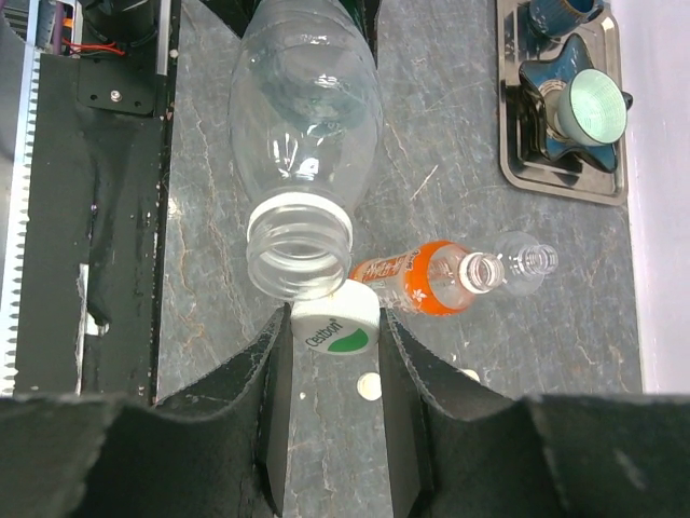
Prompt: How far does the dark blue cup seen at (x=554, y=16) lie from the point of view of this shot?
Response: approximately 625 millimeters

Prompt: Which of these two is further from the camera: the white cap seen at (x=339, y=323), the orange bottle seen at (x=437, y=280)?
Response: the orange bottle

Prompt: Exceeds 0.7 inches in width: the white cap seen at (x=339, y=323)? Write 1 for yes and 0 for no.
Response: 1

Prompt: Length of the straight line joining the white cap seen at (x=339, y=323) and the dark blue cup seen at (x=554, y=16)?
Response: approximately 701 millimeters

